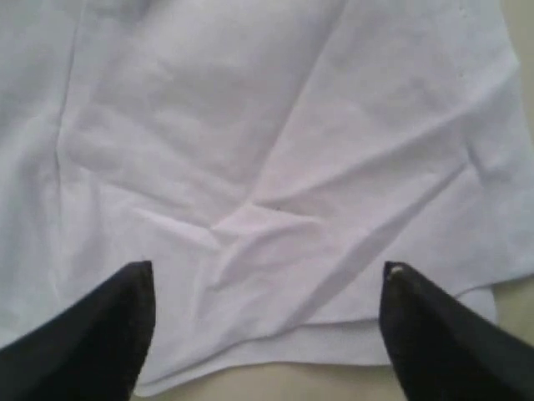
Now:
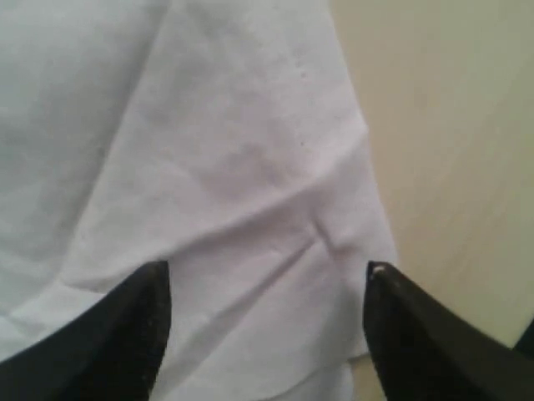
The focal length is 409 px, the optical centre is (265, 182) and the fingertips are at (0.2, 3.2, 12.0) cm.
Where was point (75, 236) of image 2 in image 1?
[266, 163]
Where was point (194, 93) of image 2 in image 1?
[373, 40]
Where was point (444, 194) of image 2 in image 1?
out of view
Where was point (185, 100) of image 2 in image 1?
[365, 47]
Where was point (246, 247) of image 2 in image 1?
[405, 169]
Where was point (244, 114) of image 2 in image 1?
[412, 52]
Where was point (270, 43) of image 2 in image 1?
out of view
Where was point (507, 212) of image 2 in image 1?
out of view
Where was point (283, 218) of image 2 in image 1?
[440, 142]
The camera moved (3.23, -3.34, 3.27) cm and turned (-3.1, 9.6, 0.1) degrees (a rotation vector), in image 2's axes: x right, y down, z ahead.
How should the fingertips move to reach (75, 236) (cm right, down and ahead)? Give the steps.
Match in image 1: (266, 163)
Lens distortion: small
Corrected for the turn = (266, 163) rotated by (3.1, -9.6, -0.1) degrees = (197, 140)
Shift in x = 197 - 75 = 122 px
Pixels from centre = 197 - 265 = -68 px
Depth = (focal length * move right - pixels from centre * move ahead) / shift = (409 * 3.23 - (-68) * 3.27) / 122 = (1321.07 - (-222.36)) / 122 = 1543.43 / 122 = 12.7 cm
Right of the camera = (x - centre x) * depth / focal length = (75 - 265) * 12.7 / 409 = -5.9 cm
Down from the camera = (y - centre y) * depth / focal length = (236 - 182) * 12.7 / 409 = 1.7 cm
From the fingertips = (right, down, depth) - fingertips = (-5.9, 1.7, 12.7) - (0.2, 3.2, 12.0) = (-6.1, -1.5, 0.7) cm
Between the fingers? no
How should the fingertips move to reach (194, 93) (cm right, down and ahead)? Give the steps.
Match in image 1: (373, 40)
Lens distortion: small
Corrected for the turn = (373, 40) rotated by (3.1, -9.6, -0.1) degrees = (303, 19)
Shift in x = 303 - 194 = 109 px
Pixels from centre = 303 - 265 = 38 px
Depth = (focal length * move right - pixels from centre * move ahead) / shift = (409 * 3.23 - 38 * 3.27) / 109 = (1321.07 - 124.26) / 109 = 1196.81 / 109 = 11.0 cm
Right of the camera = (x - centre x) * depth / focal length = (194 - 265) * 11.0 / 409 = -1.9 cm
Down from the camera = (y - centre y) * depth / focal length = (93 - 182) * 11.0 / 409 = -2.4 cm
From the fingertips = (right, down, depth) - fingertips = (-1.9, -2.4, 11.0) - (0.2, 3.2, 12.0) = (-2.1, -5.6, -1.0) cm
Between the fingers? no
